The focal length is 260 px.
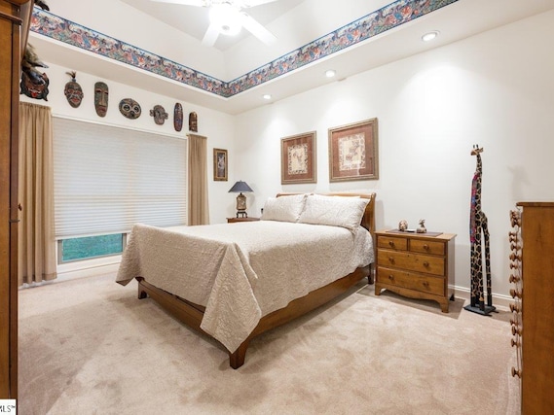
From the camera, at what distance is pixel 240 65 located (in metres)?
4.38

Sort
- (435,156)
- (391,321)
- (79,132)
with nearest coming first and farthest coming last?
(391,321), (435,156), (79,132)

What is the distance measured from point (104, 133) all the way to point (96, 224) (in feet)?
4.36

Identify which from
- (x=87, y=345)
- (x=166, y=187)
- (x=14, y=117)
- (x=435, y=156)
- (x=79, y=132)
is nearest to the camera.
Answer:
(x=14, y=117)

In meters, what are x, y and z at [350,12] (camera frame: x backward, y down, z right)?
(-3.03, -2.29, 0.87)

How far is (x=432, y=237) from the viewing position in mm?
2429

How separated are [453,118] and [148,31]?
414cm

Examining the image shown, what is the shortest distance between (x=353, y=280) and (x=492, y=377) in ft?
4.82

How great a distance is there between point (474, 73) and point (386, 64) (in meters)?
1.01

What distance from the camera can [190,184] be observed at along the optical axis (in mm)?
4687

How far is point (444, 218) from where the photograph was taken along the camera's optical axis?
114 inches

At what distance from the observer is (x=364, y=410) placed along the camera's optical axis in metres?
1.32

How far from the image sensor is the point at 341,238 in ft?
8.76

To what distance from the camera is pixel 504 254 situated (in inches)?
101

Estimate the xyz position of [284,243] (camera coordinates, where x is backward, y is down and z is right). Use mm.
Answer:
(-2056, 285, 62)

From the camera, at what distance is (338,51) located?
310 centimetres

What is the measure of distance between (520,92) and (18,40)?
3.68 metres

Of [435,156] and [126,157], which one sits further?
[126,157]

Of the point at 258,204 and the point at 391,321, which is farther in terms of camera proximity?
the point at 258,204

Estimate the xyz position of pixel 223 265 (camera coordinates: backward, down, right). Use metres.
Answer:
(-1.66, 0.37, -0.34)

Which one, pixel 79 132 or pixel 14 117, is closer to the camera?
pixel 14 117

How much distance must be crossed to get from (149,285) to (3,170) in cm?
186

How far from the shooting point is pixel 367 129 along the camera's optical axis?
3453 mm
